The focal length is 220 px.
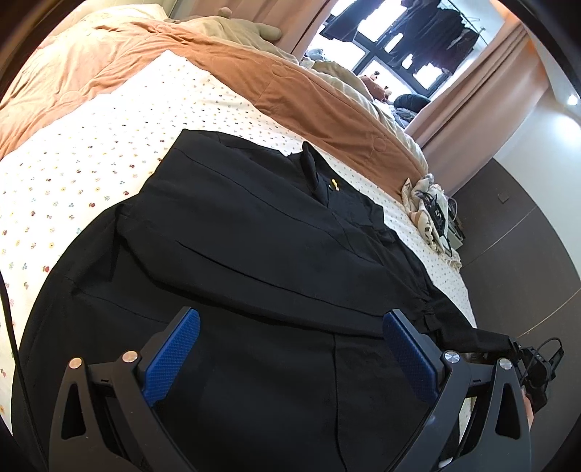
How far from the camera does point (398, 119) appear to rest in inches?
57.39

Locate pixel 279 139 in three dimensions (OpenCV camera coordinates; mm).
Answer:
(-18, -233, 456)

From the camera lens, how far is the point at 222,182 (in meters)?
0.26

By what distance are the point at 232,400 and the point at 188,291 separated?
0.10 metres

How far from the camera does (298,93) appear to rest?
0.52 metres

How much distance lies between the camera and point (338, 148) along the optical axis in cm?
62.5

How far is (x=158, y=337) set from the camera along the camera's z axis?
7.8cm

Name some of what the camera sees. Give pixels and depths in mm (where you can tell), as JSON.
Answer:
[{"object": "flowered bed sheet", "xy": [90, 153]}, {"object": "orange-brown quilt", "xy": [309, 93], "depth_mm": 527}, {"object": "large black garment", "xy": [254, 261], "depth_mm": 221}]

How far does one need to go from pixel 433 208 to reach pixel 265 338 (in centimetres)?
73.3

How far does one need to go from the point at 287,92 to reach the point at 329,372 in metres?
0.63

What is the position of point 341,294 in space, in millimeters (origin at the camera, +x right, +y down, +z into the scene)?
(65, 59, 262)

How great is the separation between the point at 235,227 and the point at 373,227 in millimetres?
291

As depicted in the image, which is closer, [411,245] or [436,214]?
[411,245]

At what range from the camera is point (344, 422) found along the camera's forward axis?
16.2 centimetres

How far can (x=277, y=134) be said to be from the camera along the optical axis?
1.541 feet

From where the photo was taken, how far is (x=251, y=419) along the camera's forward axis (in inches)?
5.15

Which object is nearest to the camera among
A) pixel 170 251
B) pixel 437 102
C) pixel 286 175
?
pixel 170 251

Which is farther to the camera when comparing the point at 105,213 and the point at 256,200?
the point at 256,200
